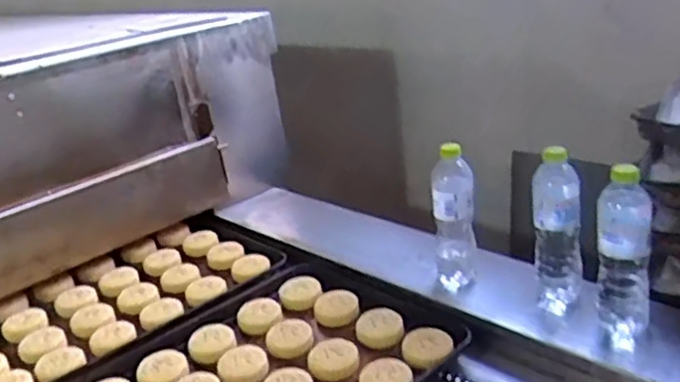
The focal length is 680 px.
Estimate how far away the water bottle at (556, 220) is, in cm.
96.9
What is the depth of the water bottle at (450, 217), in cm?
106.1
